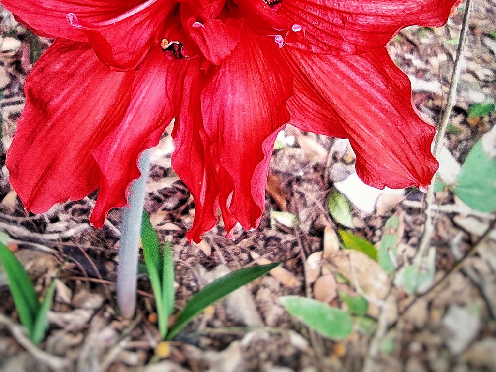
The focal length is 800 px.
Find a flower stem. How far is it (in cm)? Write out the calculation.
Pixel: (130, 240)
Endpoints: (122, 316), (142, 152)
Apparent span = √((142 − 122)² + (316 − 152)²) = 165 px
Actual span ≈ 8.7 cm
Distance = focal length × actual span ÷ apparent span = 800 × 8.7 ÷ 165 = 42.2 cm
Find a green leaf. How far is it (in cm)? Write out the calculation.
Pixel: (153, 266)
Endpoints: (144, 212), (164, 335)
Apparent span = √((164 − 144)² + (335 − 212)²) = 125 px
Actual span ≈ 6.9 cm
Distance = focal length × actual span ÷ apparent span = 800 × 6.9 ÷ 125 = 44.2 cm
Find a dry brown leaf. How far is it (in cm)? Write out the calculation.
Pixel: (362, 273)
Endpoints: (335, 254), (388, 292)
Apparent span = √((388 − 335)² + (292 − 254)²) = 65 px
Actual span ≈ 3.4 cm
Distance = focal length × actual span ÷ apparent span = 800 × 3.4 ÷ 65 = 41.8 cm
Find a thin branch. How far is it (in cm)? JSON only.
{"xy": [16, 334], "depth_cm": 35.1}
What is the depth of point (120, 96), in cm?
37.6
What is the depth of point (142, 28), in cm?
35.4
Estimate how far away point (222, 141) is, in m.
0.367
